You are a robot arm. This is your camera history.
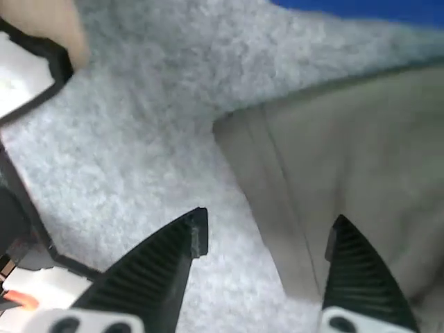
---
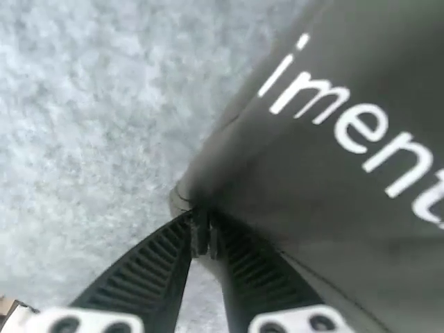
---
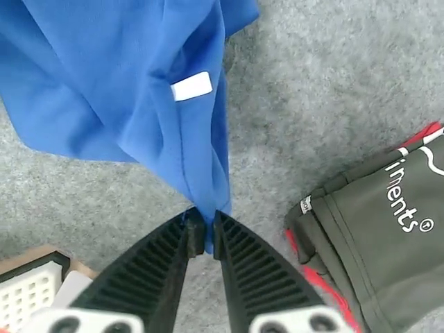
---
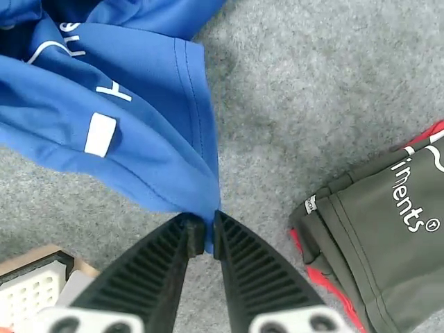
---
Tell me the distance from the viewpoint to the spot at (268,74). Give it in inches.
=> 9.5
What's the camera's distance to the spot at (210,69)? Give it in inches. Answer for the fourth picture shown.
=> 9.2
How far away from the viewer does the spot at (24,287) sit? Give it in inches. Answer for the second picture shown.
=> 8.7
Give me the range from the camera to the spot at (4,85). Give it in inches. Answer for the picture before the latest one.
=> 7.7
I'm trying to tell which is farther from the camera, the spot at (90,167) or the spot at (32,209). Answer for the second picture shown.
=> spot at (32,209)
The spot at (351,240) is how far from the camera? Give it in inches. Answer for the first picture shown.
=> 4.2
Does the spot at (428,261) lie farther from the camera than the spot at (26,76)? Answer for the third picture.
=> yes
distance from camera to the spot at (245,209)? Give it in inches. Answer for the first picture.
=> 5.9
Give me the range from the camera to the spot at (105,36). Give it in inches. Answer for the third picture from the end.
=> 4.1
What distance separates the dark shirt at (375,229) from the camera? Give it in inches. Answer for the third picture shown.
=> 10.2
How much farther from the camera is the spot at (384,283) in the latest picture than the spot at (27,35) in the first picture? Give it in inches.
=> 6.1
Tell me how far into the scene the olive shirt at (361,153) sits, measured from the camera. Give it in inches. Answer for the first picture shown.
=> 4.7
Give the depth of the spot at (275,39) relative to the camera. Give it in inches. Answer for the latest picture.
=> 9.3
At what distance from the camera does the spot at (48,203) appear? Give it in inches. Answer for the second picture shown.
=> 6.5
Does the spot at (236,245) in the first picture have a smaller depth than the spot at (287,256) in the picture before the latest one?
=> yes
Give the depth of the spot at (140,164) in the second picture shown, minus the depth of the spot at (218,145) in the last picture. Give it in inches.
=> -4.5
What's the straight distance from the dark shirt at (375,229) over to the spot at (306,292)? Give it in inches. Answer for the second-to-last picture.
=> 7.8
